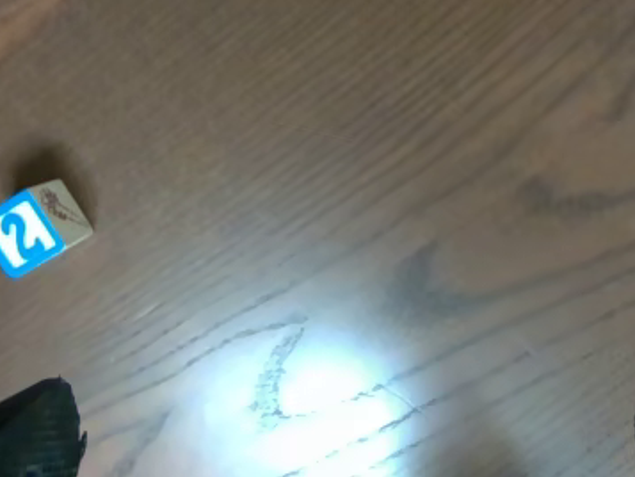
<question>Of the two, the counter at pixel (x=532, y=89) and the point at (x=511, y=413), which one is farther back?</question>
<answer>The farther one is the point at (x=511, y=413).</answer>
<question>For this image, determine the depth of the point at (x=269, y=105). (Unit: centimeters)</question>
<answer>Depth: 26.3 cm.</answer>
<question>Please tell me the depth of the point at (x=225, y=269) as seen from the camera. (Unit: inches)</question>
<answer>Looks like 11.1 in.</answer>
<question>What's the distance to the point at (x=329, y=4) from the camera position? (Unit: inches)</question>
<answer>9.9 in from the camera.</answer>
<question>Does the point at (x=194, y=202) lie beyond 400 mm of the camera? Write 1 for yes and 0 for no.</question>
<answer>0</answer>
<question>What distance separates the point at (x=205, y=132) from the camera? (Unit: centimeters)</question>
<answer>I'd estimate 26.7 cm.</answer>
